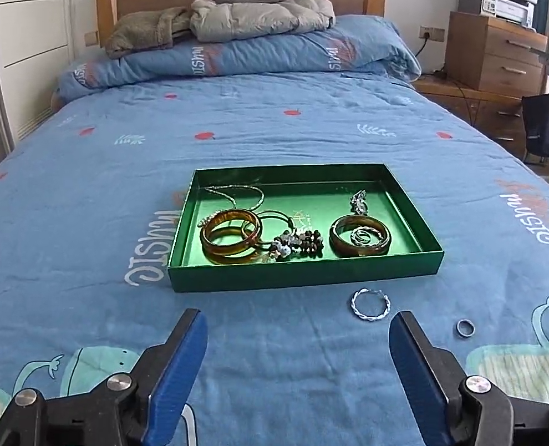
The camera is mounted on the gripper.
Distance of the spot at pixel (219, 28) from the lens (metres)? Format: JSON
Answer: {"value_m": 1.162}
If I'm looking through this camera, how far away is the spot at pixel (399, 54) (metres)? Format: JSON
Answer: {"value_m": 1.268}
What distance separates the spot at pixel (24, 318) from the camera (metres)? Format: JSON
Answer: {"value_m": 0.314}
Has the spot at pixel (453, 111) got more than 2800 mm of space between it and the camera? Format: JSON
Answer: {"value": false}
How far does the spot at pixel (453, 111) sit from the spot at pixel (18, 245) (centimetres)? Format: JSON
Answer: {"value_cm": 183.9}
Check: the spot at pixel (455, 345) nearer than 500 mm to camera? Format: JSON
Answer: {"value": true}
